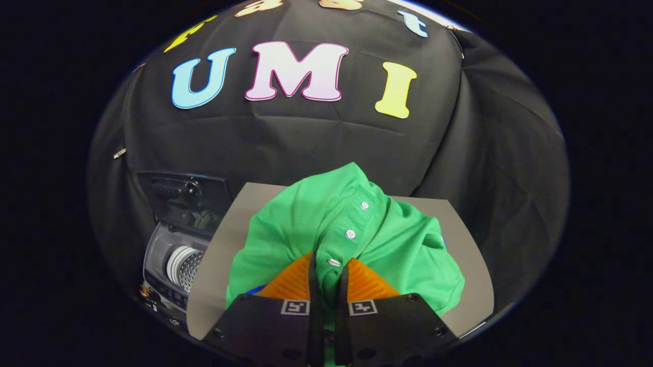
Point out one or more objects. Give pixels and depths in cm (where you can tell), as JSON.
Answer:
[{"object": "perforated drum", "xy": [185, 266]}, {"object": "grey table", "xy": [224, 265], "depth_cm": 14.3}, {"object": "green polo shirt", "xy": [306, 224]}]

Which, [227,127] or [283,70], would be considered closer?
[283,70]

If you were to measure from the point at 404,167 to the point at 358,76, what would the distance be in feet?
1.658

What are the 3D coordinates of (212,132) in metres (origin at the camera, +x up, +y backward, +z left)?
(0.268, -0.509, 0.476)

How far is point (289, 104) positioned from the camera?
518mm

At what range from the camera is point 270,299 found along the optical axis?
6.5 centimetres

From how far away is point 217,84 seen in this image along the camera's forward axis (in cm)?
39.4

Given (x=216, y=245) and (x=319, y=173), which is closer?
(x=216, y=245)

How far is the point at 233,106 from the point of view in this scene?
0.473 m

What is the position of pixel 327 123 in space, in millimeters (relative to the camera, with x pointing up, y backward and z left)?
(291, -590, 12)

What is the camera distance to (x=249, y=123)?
531 millimetres

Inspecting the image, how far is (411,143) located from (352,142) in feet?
0.881

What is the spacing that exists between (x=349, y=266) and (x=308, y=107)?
0.601 metres

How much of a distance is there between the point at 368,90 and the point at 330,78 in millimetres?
154

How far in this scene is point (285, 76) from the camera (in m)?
0.447

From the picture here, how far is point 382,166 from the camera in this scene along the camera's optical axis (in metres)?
0.731

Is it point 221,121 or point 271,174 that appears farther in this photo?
point 271,174

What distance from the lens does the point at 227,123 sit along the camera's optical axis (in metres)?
0.506
